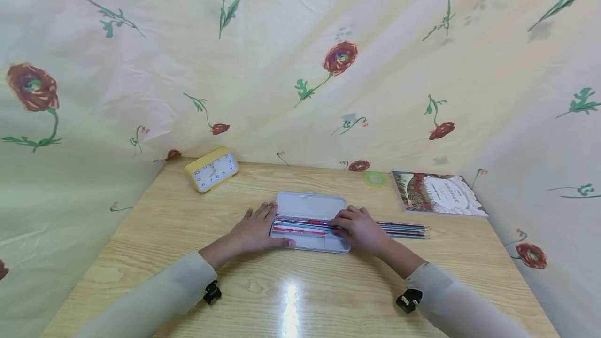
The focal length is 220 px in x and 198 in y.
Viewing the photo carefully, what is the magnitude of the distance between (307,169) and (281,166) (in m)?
0.090

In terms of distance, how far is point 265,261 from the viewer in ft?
1.739

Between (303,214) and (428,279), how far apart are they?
31.1 centimetres

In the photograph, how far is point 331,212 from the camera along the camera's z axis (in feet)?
1.995

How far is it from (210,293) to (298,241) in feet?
0.749

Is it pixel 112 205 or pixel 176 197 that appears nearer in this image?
pixel 112 205

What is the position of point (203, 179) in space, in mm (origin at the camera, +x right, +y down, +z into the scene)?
(-261, 33, 652)

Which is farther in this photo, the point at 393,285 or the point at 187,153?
the point at 187,153

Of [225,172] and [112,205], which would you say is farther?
[225,172]

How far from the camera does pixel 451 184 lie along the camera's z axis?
27.61 inches

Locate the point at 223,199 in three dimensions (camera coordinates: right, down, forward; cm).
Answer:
(-20.7, 10.2, 66.1)

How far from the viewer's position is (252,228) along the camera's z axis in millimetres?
499

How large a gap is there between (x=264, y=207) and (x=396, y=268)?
351 mm

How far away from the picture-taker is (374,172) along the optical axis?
2.453ft

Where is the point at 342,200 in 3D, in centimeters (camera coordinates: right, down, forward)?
(14.6, 10.1, 64.8)

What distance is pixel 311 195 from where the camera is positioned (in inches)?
26.00

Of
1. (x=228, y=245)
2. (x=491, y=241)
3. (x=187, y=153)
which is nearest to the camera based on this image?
(x=228, y=245)

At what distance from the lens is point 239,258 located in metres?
0.535

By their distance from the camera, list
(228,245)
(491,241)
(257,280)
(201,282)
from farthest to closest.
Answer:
(491,241), (257,280), (228,245), (201,282)

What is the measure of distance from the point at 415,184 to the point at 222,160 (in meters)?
0.606

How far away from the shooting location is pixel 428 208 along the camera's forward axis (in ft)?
2.075

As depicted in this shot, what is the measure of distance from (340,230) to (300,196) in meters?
0.158

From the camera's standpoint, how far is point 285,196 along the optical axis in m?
0.655
